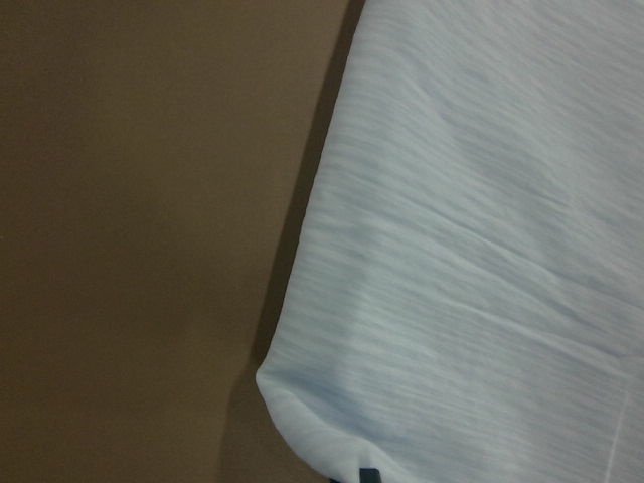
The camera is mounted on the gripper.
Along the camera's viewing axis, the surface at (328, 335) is 6.9 inches out.
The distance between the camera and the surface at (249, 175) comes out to 7.1 inches.
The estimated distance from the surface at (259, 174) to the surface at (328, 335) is 2.6 inches.
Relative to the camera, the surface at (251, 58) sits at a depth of 7.1 inches.
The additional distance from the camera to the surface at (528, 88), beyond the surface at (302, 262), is 1.3 inches.
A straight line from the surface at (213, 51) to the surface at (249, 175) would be 1.9 inches long.
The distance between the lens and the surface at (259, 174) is 7.1 inches.
